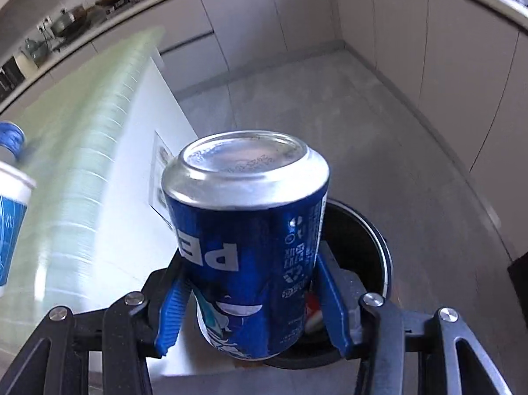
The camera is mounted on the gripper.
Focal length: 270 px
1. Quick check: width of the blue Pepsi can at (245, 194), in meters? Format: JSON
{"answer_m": 0.051}
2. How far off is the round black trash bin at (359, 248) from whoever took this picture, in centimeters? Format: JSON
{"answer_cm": 35.0}
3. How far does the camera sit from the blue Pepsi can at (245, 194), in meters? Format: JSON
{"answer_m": 0.077}
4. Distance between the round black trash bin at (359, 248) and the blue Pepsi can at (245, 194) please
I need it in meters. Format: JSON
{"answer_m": 0.327}
